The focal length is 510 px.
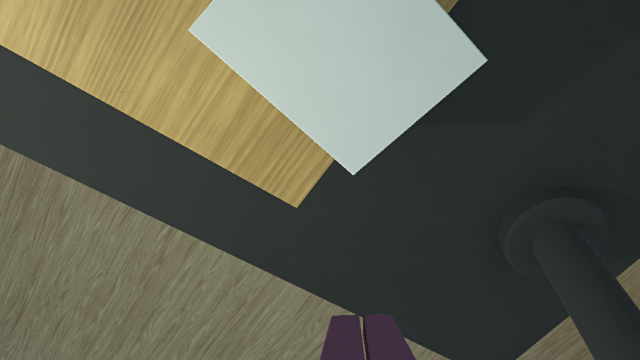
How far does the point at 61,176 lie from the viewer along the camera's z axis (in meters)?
1.337

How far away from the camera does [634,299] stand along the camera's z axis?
155.8cm

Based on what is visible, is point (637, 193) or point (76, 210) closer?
point (637, 193)

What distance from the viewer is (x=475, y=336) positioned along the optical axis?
53.9 cm

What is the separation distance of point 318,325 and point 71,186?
83.1cm

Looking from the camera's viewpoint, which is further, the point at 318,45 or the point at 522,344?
the point at 522,344

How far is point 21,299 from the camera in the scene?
1557 mm

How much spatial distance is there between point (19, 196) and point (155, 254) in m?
0.387

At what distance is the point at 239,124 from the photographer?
1.361 feet

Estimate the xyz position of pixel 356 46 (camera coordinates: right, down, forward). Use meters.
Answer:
(0.022, -0.080, 0.307)

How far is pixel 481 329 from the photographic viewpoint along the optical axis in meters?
0.534

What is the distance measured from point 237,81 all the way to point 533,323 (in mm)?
387

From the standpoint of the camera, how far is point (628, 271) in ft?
4.926

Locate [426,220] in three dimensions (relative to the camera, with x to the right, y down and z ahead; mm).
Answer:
(97, 37, 464)

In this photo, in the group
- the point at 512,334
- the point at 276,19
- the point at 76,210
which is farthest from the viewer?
the point at 76,210

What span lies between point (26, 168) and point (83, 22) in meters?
1.122

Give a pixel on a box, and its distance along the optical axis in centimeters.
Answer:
(343, 64), 31.3 centimeters

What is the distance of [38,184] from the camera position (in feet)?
4.428
